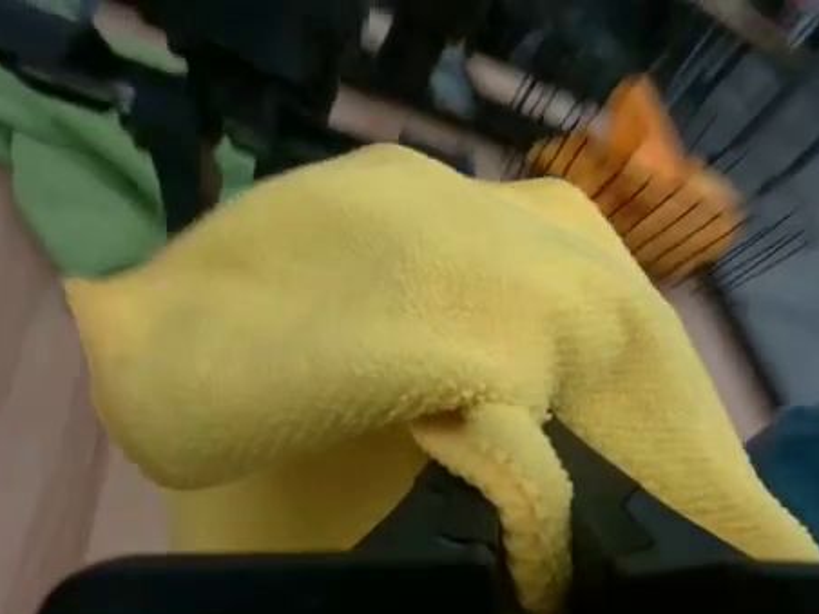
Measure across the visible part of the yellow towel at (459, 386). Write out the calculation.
Physical size: about 9.8 cm
Edge pixels: (141, 467), (682, 330)
Size in the image = sqrt((682 - 141)^2 + (467 - 330)^2) = 558 px
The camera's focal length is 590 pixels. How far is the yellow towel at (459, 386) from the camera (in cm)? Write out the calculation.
Distance = focal length * physical size / size in the image = 590 * 9.8 / 558 = 10.4 cm
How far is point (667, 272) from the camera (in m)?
0.580
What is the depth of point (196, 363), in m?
0.095
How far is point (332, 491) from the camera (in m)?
0.107
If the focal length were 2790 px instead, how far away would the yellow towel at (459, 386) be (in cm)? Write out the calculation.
Distance = focal length * physical size / size in the image = 2790 * 9.8 / 558 = 49.0 cm
